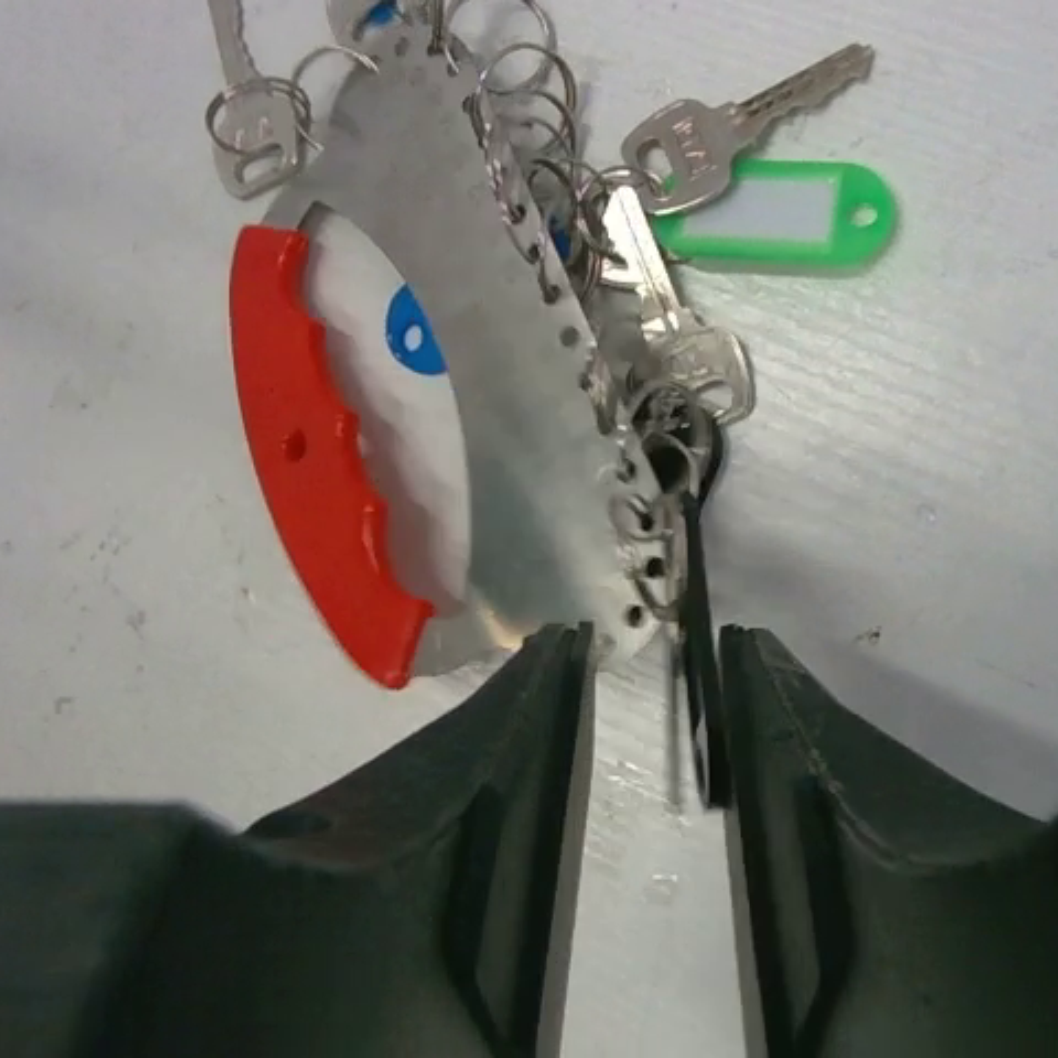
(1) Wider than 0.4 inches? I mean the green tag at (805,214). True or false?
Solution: true
